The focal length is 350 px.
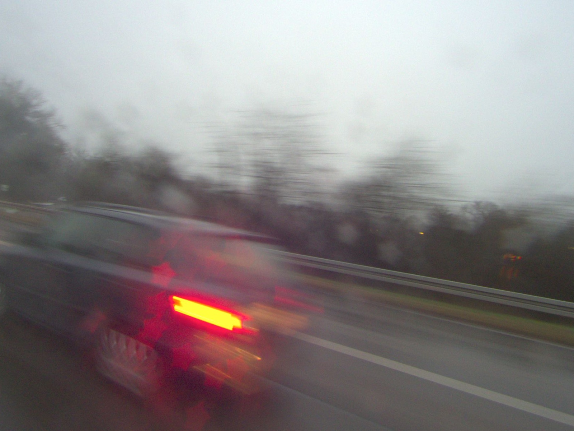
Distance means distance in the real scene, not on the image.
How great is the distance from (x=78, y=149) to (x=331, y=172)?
25.0m

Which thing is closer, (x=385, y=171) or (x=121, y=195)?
(x=385, y=171)

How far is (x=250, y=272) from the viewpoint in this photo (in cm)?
259

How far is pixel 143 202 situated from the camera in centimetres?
2554

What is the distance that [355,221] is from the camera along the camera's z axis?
1850 cm

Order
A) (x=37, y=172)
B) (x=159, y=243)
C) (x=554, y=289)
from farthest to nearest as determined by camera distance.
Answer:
(x=37, y=172) → (x=554, y=289) → (x=159, y=243)

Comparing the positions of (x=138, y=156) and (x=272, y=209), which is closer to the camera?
(x=272, y=209)

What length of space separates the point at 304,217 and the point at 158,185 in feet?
42.3

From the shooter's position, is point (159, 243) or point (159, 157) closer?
point (159, 243)

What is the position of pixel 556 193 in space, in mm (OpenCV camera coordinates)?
(13301, -1066, 17827)

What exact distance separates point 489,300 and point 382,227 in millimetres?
10042

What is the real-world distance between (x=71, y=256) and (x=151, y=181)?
23.0 meters

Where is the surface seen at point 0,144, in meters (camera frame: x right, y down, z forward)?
(-41.60, -9.96, 50.68)

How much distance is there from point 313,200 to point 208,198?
7888mm

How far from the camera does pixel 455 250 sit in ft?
53.1

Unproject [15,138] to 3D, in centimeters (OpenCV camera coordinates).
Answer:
(-3997, -1095, 5146)

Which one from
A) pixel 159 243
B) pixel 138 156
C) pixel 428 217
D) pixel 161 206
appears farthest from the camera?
pixel 138 156

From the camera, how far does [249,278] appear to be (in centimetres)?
267

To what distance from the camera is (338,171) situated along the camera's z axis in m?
20.2

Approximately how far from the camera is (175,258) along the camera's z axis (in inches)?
123

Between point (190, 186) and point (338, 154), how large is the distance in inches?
397

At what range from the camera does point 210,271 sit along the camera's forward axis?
2.53 m

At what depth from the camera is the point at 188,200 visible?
78.3 feet
